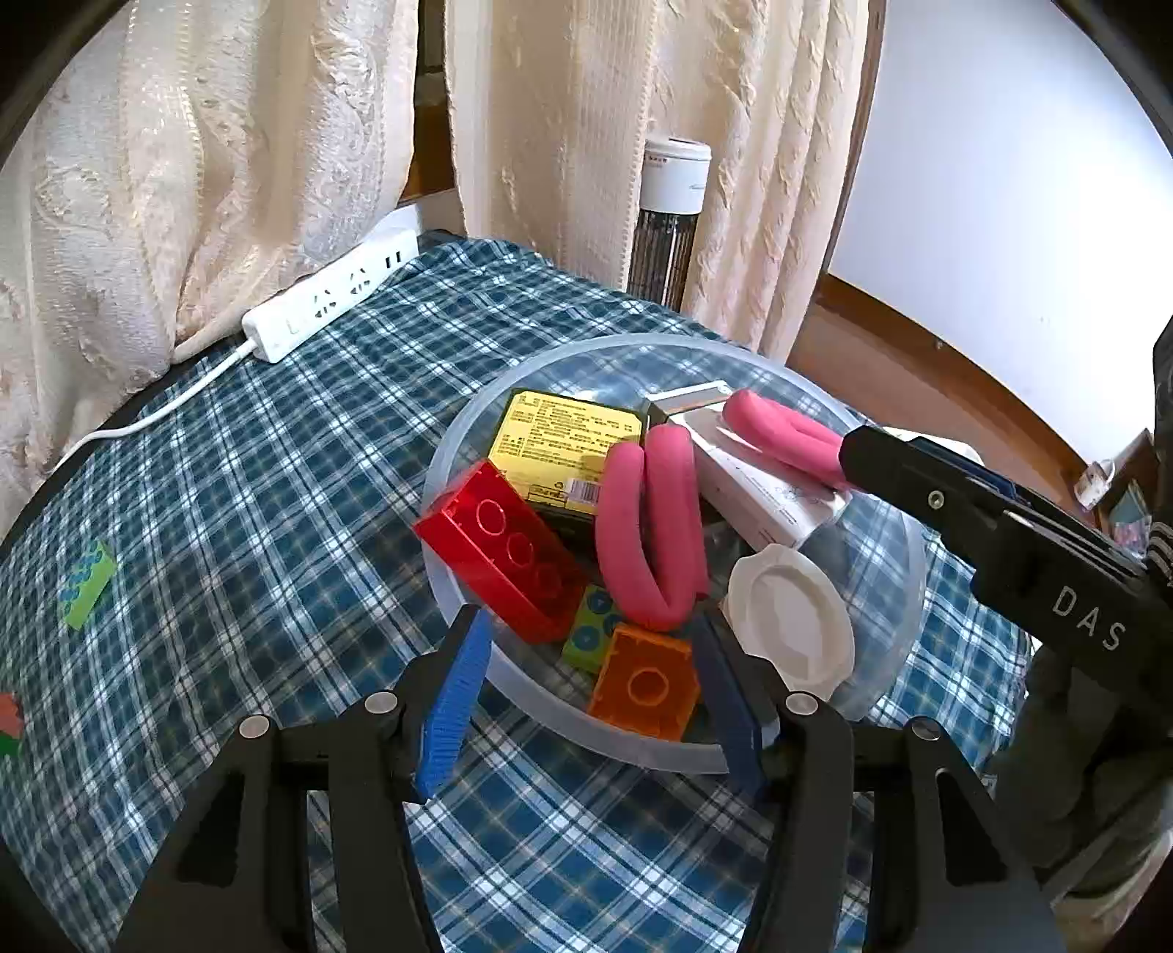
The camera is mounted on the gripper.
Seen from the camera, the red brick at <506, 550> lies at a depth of 15 cm.
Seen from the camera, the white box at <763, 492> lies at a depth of 19 cm.
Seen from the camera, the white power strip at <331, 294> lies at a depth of 31 cm.
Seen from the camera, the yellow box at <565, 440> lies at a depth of 19 cm.
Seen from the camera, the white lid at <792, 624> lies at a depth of 15 cm.
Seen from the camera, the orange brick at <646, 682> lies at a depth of 13 cm.
